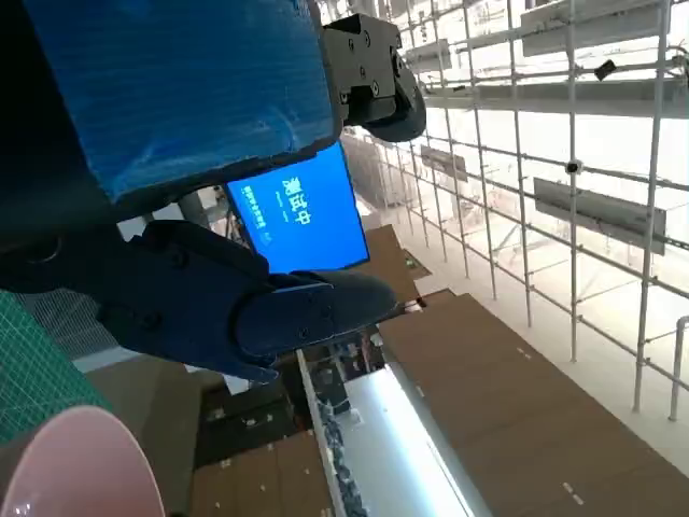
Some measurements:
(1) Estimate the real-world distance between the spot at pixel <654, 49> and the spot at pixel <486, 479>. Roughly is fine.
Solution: 2.4 meters.
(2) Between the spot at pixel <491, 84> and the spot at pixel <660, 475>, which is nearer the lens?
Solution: The spot at pixel <660, 475>.
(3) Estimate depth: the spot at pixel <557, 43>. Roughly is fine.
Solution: 2.7 meters.
